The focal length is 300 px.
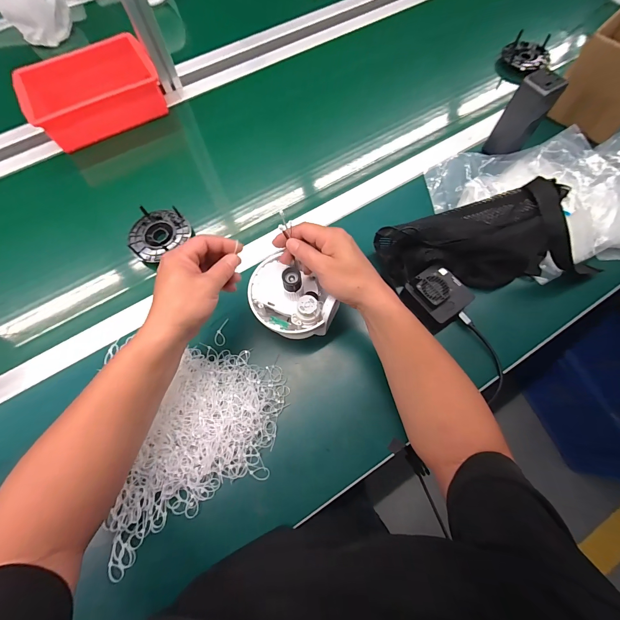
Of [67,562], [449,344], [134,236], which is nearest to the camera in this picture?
[67,562]

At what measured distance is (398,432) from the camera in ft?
1.278

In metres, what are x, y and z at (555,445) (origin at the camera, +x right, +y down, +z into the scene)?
(0.800, 0.441, 0.965)

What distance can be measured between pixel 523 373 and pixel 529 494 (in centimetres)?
89.4

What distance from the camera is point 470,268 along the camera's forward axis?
433 mm

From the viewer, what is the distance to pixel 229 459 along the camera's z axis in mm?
373

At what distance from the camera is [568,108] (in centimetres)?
51.2

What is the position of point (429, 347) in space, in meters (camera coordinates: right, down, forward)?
(0.131, 0.042, 0.327)

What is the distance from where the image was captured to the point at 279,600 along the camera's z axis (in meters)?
0.245

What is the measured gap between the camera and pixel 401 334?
32.5 centimetres

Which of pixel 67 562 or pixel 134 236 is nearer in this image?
pixel 67 562

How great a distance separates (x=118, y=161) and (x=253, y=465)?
2.292 feet

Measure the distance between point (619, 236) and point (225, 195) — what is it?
875mm

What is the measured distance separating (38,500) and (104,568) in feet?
0.579

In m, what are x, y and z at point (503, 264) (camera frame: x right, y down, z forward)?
(0.282, -0.066, 0.432)

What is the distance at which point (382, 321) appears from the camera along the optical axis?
33.2 cm

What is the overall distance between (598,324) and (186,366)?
0.881 m

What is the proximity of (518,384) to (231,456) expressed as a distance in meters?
1.070

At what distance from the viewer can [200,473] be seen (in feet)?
1.202

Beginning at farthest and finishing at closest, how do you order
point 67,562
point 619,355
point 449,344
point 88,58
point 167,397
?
point 619,355, point 88,58, point 449,344, point 167,397, point 67,562

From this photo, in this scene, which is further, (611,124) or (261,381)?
(611,124)

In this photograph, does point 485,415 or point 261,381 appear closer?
point 485,415

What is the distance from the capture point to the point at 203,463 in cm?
36.8
